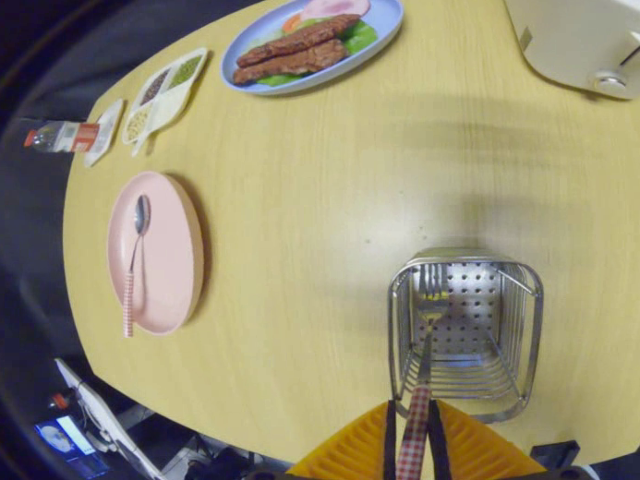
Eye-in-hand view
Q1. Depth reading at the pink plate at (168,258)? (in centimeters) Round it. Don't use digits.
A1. thirty-four centimetres

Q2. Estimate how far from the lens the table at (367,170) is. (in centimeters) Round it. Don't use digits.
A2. twenty-five centimetres

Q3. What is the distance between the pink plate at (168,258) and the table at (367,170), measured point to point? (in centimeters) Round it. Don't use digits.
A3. twenty-six centimetres

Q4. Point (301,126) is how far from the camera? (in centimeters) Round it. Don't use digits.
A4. twenty-eight centimetres

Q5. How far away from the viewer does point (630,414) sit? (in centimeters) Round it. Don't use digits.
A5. twelve centimetres

